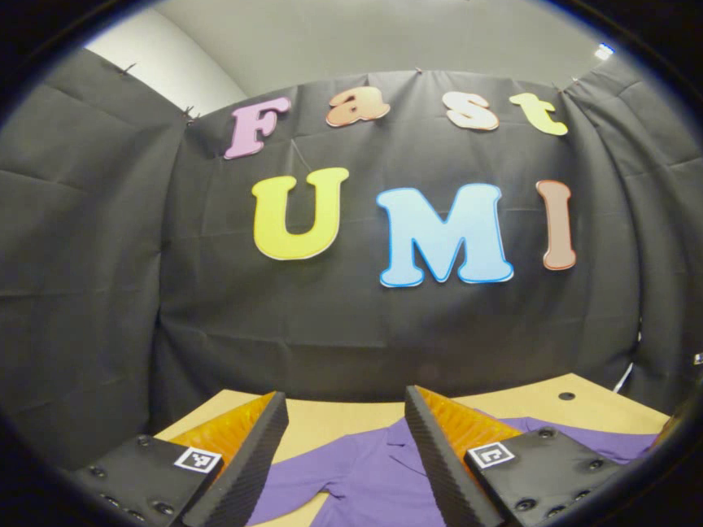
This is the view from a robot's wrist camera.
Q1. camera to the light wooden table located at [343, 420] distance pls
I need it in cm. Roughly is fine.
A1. 56 cm

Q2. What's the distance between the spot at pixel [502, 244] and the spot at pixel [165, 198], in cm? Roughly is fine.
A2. 157 cm

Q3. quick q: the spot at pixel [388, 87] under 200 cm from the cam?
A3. yes

